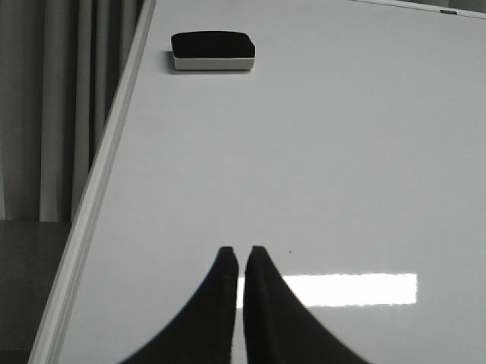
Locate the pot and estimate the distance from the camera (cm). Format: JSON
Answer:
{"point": null, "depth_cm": null}
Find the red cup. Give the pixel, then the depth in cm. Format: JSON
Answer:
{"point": null, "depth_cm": null}
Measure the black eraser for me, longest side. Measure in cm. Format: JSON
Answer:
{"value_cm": 10.7}
